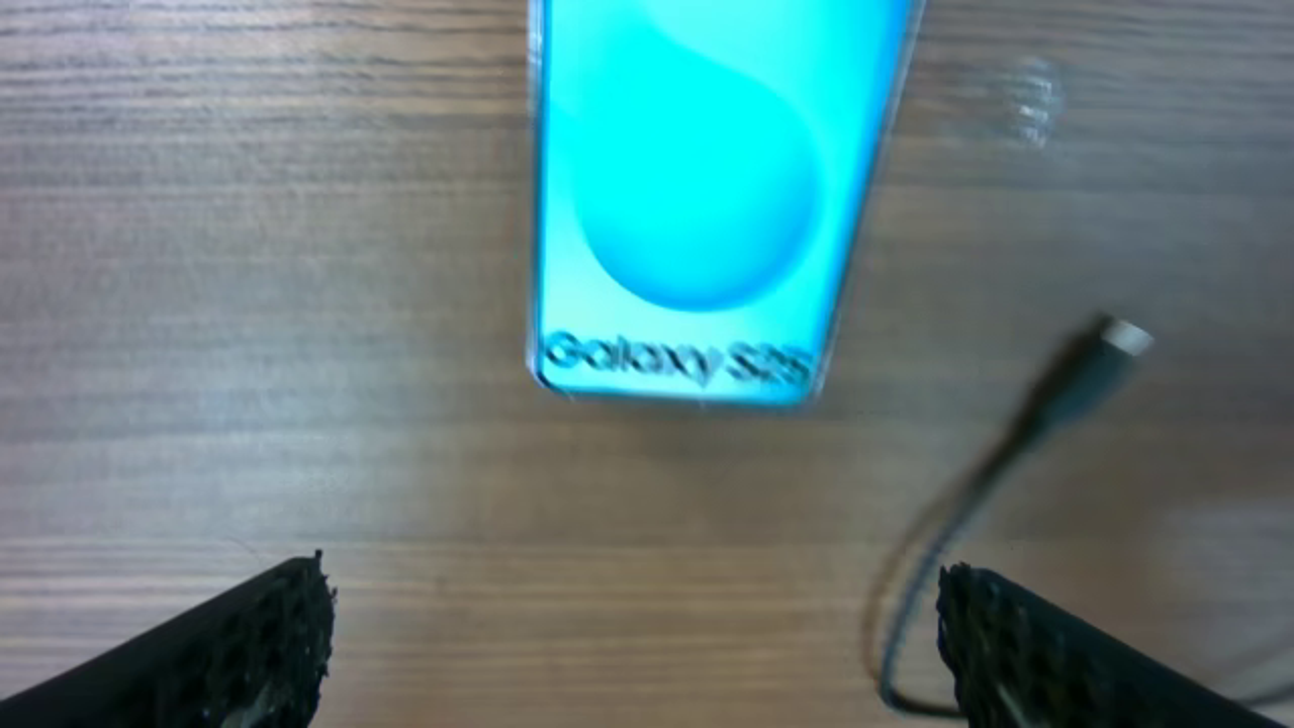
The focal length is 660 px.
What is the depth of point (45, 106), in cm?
13.2
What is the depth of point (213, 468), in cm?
17.8
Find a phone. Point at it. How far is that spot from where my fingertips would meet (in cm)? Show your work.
Where the fingertips would meet: at (641, 597), depth ≈ 9.5 cm
Phone: at (716, 100), depth ≈ 13.0 cm
Ahead = object depth - fingertip depth = 13.0 - 9.5 = 3.5 cm
Right of the fingertips ≈ 1.5 cm
Down from the fingertips ≈ -8.7 cm
Total distance = √(ahead² + right² + down²) = √(3.5² + 1.5² + (-8.7)²) = 9.5 cm
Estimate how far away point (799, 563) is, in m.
0.21
